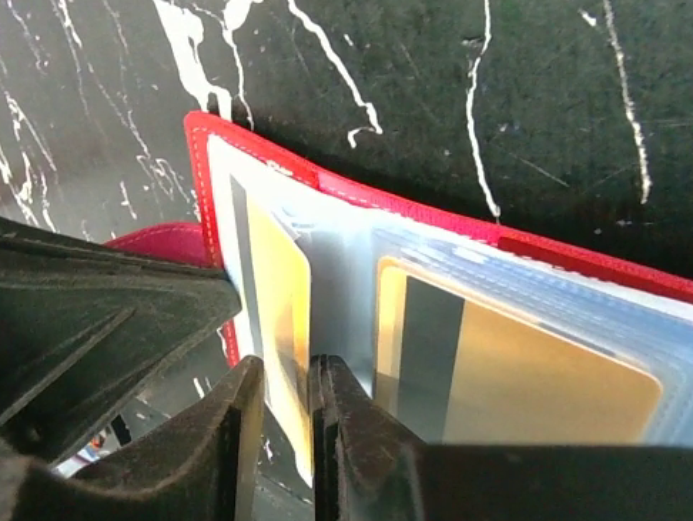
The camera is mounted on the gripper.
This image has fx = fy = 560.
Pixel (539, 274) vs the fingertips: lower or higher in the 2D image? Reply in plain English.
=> In the 2D image, pixel (539, 274) appears higher than the fingertips.
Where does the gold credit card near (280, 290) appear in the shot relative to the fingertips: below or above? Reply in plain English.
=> The gold credit card near (280, 290) appears above the fingertips in the shot.
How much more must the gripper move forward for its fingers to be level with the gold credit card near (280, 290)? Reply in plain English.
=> 2.2 centimetres forward.
